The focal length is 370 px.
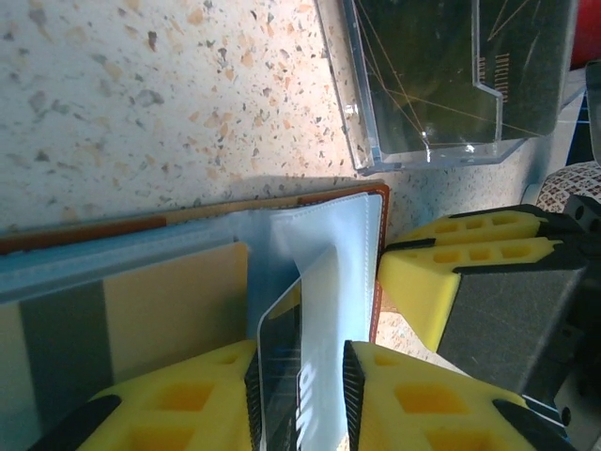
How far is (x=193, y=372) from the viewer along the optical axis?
7.1 cm

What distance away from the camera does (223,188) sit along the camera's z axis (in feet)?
0.32

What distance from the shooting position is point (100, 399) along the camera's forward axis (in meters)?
0.06

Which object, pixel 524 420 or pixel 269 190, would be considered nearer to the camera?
pixel 524 420

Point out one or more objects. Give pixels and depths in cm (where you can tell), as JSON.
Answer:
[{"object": "clear tray box", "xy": [441, 85]}, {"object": "dark credit card", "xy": [282, 376], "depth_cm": 10.0}]

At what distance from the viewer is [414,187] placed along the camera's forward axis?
0.589ft

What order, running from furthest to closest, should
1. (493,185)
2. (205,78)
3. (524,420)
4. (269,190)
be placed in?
(493,185)
(269,190)
(205,78)
(524,420)

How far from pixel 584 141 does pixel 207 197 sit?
0.61 metres

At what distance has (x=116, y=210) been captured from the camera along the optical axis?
0.08 m

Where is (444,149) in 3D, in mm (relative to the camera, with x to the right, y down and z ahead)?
(49, -26, 124)

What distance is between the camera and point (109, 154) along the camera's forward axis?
0.250ft

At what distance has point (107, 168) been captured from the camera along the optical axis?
3.01 inches

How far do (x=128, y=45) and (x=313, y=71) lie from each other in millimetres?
56

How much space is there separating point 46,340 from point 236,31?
80 mm

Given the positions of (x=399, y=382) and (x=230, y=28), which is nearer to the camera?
(x=399, y=382)

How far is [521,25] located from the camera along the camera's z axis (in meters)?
0.10

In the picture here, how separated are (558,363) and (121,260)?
0.478 feet

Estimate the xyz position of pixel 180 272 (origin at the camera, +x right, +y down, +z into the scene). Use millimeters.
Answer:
(-27, 11, 83)
